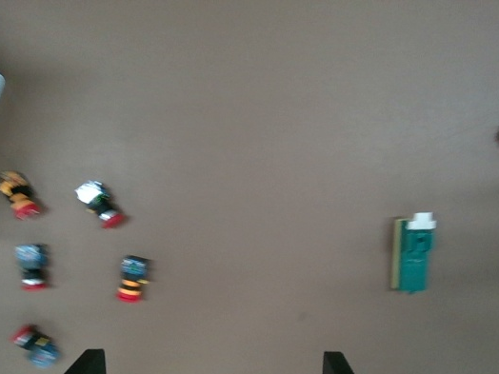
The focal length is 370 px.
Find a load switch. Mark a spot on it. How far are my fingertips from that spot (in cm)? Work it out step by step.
Where the fingertips would meet: at (214, 371), depth ≈ 16.4 cm
Load switch: at (414, 252), depth ≈ 60.2 cm
Ahead = object depth − fingertip depth = 60.2 − 16.4 = 43.8 cm
Right of the fingertips ≈ 30.1 cm
Down from the fingertips ≈ -2.9 cm
Total distance = √(ahead² + right² + down²) = √(43.8² + 30.1² + (-2.9)²) = 53.2 cm
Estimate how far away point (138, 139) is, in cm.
61.8
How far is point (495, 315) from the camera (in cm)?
65.2
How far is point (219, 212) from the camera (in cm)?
63.2
